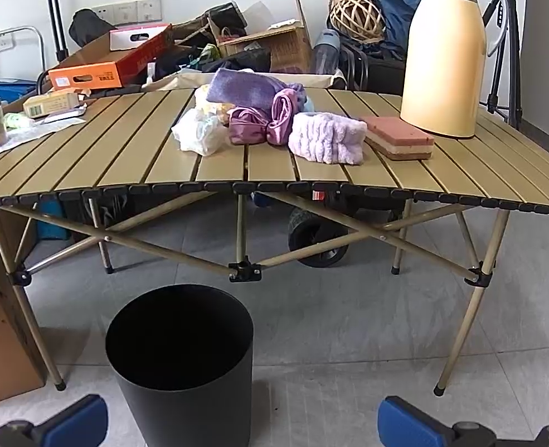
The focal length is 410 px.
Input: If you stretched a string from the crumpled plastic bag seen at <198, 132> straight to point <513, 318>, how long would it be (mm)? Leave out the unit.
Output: 962
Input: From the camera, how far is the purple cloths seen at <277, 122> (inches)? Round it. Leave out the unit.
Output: 22
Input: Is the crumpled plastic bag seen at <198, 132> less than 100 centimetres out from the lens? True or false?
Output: True
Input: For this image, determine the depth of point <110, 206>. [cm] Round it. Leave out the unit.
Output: 108
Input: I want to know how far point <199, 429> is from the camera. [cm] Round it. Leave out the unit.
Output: 53
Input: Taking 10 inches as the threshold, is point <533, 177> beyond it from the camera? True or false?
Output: True
